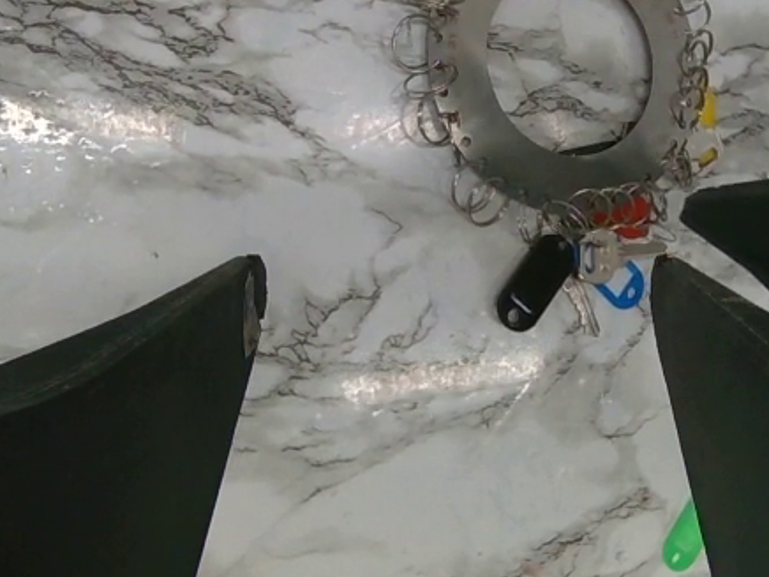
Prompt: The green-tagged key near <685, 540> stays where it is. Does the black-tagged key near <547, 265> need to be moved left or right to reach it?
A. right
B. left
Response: A

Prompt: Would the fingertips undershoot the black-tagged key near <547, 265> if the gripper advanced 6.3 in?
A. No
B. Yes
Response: A

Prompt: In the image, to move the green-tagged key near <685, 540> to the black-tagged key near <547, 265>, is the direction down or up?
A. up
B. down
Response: A

